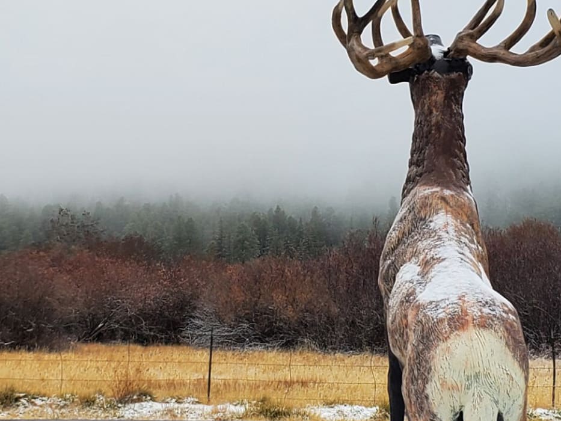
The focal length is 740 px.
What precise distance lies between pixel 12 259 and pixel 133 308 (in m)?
5.19

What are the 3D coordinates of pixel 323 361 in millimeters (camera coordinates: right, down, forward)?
(1239, 4438, 21937)

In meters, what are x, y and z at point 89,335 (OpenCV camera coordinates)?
(-7.50, 4.93, 28.34)

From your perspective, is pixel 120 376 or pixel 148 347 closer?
pixel 120 376

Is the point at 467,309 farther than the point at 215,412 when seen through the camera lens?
No

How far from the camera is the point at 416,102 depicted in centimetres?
501

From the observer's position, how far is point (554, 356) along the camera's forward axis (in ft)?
45.6

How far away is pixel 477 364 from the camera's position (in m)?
3.51

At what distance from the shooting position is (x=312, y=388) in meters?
15.2

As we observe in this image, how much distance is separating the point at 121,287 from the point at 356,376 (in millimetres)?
14847

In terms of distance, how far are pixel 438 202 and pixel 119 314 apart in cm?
2569

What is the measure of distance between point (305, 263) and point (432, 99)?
86.6 ft

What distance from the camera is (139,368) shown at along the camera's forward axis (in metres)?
16.2

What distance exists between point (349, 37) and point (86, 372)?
13.0 metres

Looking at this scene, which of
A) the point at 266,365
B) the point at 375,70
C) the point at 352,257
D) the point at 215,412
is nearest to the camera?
the point at 375,70

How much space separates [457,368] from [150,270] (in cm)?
2944

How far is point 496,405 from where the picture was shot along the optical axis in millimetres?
3510

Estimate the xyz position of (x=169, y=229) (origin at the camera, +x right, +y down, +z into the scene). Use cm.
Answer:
(-894, 153, 5934)

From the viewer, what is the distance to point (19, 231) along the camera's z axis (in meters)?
57.9

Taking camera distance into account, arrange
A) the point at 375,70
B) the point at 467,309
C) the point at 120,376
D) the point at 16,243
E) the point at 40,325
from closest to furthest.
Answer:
1. the point at 467,309
2. the point at 375,70
3. the point at 120,376
4. the point at 40,325
5. the point at 16,243

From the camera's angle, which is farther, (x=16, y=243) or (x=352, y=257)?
(x=16, y=243)

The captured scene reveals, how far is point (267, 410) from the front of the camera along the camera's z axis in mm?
12034

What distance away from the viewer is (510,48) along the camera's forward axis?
4.99 meters
